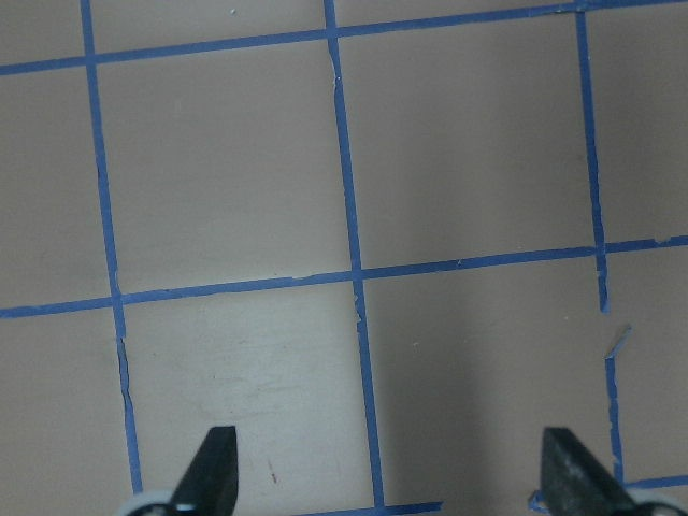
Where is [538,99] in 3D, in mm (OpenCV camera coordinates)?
(188, -158, 490)

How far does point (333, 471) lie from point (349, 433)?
0.041 m

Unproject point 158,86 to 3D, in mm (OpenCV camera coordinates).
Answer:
(-185, -171, 491)

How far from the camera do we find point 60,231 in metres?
0.495

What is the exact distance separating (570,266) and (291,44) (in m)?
0.351

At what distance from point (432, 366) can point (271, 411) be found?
16.7 centimetres

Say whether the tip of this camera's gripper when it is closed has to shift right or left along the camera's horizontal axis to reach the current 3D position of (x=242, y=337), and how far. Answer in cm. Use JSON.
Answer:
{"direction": "left", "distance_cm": 11.7}

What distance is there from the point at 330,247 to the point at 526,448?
0.281 metres

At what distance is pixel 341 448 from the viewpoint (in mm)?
500

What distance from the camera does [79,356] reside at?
499mm

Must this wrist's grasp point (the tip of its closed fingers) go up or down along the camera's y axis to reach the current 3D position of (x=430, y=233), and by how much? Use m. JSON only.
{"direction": "up", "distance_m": 0.083}

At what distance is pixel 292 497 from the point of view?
1.646 feet

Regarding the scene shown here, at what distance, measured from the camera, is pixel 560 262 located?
494mm

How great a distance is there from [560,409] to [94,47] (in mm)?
586

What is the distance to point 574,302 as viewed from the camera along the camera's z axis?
49.5 centimetres

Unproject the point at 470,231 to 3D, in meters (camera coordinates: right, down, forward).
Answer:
(0.122, -0.028, 0.494)

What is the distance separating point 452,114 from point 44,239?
16.64 inches

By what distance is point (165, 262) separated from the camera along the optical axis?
49.6 cm

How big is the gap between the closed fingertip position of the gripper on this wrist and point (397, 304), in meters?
0.338

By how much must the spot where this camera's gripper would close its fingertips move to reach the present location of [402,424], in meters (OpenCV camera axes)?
(0.043, 0.107, 0.339)

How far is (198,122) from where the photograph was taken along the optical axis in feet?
1.613

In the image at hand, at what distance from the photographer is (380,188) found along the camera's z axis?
0.493 m
